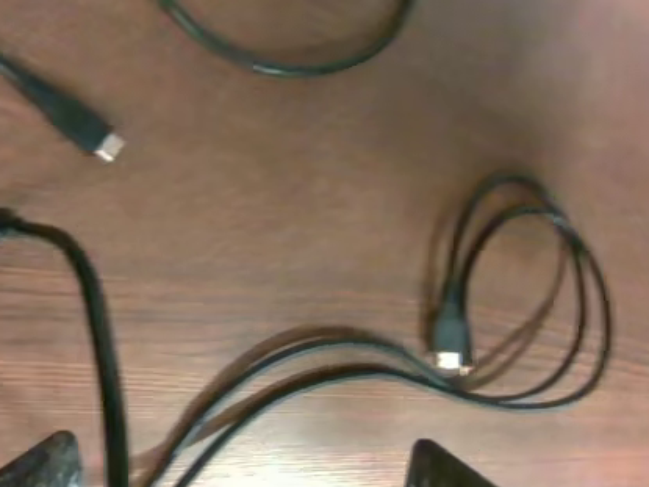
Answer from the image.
How far do I need to slide sideways to line up with the metal-tipped plug at pixel (451, 339)? Report lengths in centimeters. No need to be exact. 12 cm right
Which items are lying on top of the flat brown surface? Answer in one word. Cables
How far to go forward till I'm level with the metal-tipped plug at pixel (451, 339)? Report lengths in centimeters. No need to be exact. approximately 19 cm
Is the small coil at pixel (580, 313) on the left or right of the gripper as seen in the photo? right
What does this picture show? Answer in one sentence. Dark cables, some ending in metal-tipped plugs, lie on a brown wood-look surface, with dark gripper tips at the bottom edge.
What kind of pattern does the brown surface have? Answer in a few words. Streaky wood grain
